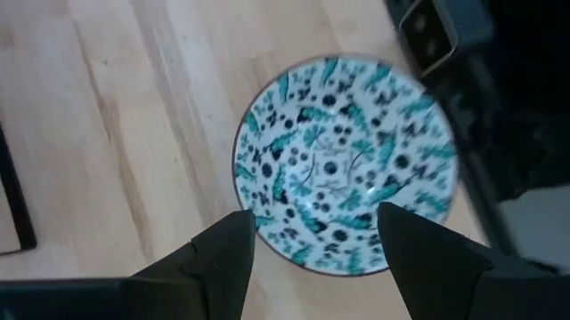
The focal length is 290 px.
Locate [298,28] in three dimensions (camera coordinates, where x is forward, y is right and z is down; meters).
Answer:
(0.232, 0.009, -0.109)

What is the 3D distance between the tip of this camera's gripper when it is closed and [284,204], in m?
0.090

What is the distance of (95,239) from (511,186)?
1.062ft

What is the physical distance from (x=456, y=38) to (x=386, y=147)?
81mm

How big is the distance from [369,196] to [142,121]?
180mm

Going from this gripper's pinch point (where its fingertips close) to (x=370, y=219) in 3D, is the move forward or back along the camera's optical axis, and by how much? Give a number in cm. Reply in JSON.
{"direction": "forward", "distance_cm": 9.0}

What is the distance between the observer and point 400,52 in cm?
23.0

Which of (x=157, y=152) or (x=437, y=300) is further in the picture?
(x=157, y=152)

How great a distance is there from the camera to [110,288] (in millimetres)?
35

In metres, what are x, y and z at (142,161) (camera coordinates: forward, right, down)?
(0.219, -0.111, -0.002)

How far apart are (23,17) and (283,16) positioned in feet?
0.697

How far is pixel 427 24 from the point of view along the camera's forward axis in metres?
0.197

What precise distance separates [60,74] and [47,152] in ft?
0.209

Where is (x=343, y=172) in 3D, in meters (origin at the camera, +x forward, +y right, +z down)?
(0.209, 0.040, 0.007)

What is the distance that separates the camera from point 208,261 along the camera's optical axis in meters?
0.064

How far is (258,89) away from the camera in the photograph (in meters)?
0.226

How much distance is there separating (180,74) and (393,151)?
172 millimetres

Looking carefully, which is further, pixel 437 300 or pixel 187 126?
pixel 187 126

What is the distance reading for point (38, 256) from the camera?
0.692ft

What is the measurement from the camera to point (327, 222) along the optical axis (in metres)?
0.200

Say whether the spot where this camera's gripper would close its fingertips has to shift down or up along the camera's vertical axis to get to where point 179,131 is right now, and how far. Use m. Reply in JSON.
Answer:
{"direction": "up", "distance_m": 0.044}

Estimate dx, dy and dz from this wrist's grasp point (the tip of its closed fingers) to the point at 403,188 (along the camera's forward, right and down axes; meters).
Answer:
(0.084, 0.068, -0.003)

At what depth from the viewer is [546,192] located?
22.8 cm

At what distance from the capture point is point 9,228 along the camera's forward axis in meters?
0.213

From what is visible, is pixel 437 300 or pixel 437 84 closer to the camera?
pixel 437 300
